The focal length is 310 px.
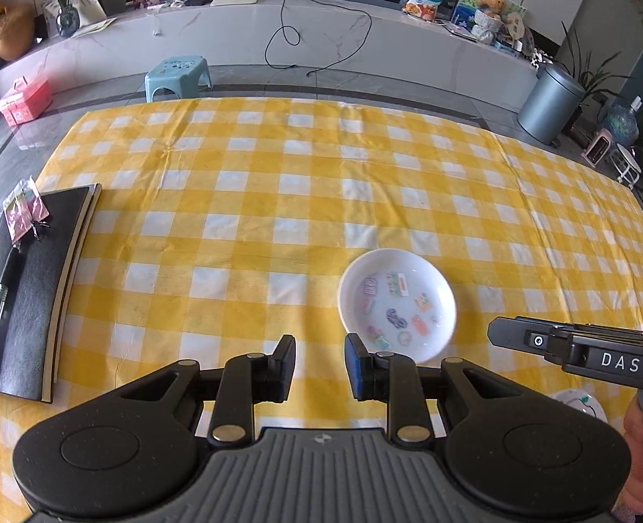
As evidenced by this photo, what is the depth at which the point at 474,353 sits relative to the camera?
0.234m

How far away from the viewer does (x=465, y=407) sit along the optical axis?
0.219ft

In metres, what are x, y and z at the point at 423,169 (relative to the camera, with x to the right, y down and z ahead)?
(0.117, -0.105, 0.337)

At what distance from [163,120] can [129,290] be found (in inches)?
9.27

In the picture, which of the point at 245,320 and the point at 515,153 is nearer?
the point at 245,320

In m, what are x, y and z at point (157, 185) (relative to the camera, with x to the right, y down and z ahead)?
(-0.165, -0.077, 0.280)

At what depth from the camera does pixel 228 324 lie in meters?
0.222

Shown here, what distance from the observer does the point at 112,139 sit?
31.1 cm

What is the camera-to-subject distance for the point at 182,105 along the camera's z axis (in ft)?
1.161

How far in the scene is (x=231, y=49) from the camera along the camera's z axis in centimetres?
109.7

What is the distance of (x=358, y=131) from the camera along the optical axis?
0.358m

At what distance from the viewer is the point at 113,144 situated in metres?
0.306

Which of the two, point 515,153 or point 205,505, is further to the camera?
point 515,153

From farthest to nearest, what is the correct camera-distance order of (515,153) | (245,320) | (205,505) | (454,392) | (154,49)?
(154,49) > (515,153) > (245,320) > (454,392) > (205,505)

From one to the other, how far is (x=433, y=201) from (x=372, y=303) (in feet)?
0.470

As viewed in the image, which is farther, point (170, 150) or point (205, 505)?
point (170, 150)

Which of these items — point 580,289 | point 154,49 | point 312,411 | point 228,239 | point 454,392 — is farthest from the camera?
point 154,49

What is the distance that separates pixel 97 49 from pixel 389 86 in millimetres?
1396

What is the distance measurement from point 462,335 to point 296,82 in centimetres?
121.1

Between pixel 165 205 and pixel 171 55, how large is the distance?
1292mm

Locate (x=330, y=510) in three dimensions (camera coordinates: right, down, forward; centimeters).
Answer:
(0.1, 4.0, 3.9)

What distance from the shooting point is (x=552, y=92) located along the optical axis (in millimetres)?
1030

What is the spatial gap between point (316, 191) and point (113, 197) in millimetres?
209
